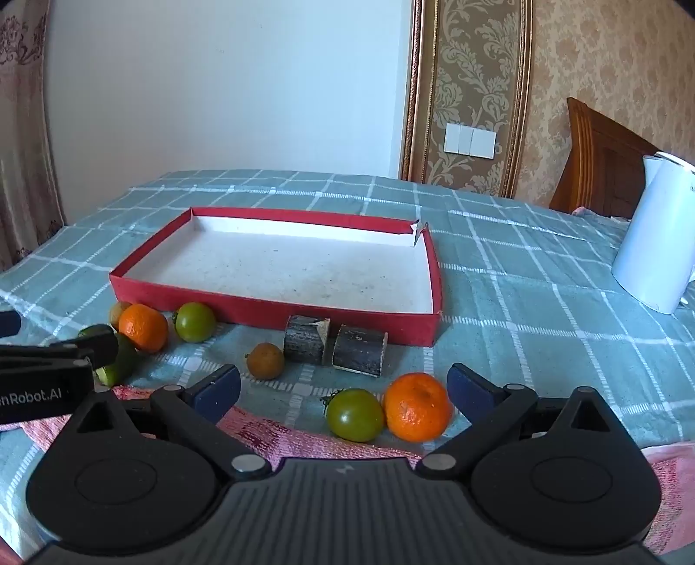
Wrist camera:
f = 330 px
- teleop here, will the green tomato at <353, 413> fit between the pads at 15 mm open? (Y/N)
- N
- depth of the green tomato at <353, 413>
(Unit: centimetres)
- approx. 17.2 cm
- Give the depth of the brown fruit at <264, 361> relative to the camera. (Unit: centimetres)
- approx. 21.3 cm
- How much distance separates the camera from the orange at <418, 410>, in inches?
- approx. 6.8 in
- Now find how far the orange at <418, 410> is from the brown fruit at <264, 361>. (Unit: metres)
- approx. 0.106 m
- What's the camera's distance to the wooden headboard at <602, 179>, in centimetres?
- approx. 86.1 cm
